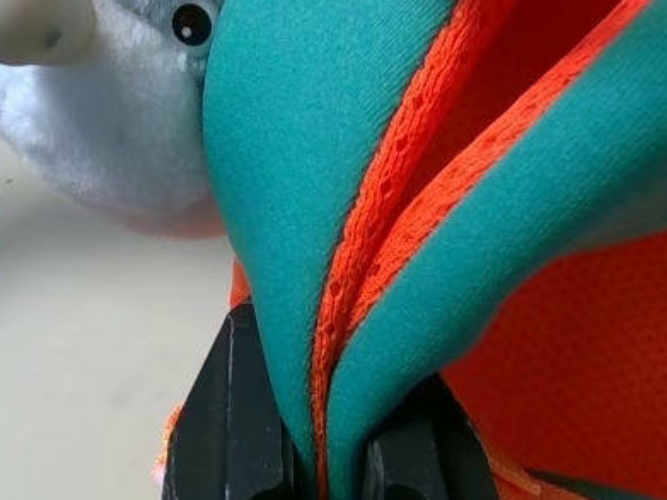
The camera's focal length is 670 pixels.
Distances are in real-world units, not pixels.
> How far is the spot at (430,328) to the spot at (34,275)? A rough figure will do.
14 inches.
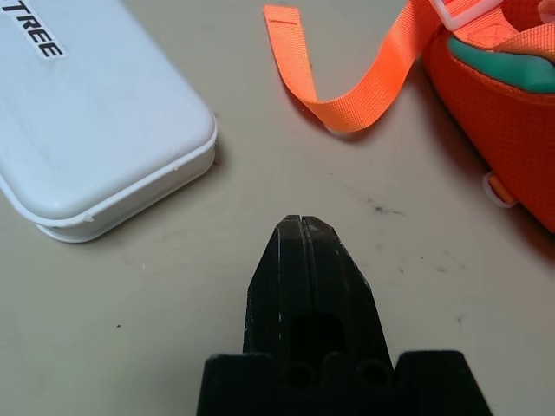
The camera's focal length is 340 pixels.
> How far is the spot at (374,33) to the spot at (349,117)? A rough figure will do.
4 inches.
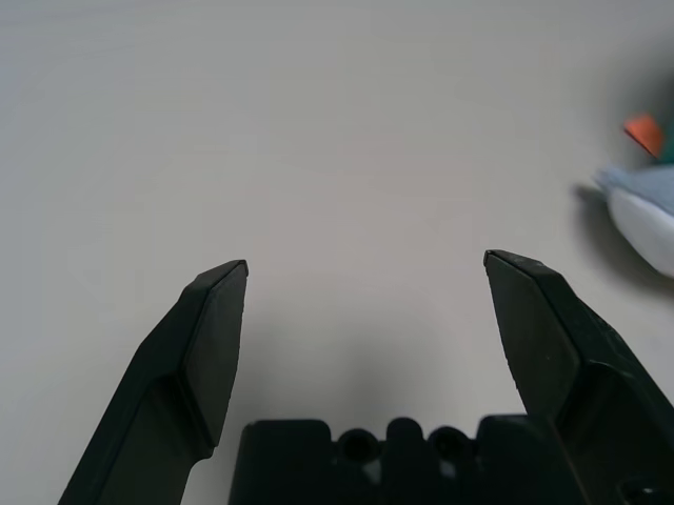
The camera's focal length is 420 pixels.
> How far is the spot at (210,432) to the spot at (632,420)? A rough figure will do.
3 inches.
